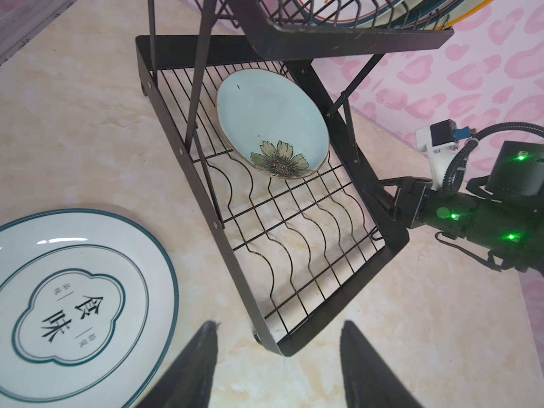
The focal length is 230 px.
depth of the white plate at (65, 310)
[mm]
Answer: Somewhere near 233 millimetres.
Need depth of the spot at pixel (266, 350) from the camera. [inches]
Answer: The spot at pixel (266, 350) sits about 11.7 inches away.
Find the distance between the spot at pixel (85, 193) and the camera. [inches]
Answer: Maybe 10.9 inches.
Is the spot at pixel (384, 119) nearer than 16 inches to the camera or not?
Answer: no
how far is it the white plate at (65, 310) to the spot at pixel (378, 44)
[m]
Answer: It comes to 0.367 metres.
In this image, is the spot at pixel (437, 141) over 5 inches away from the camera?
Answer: yes
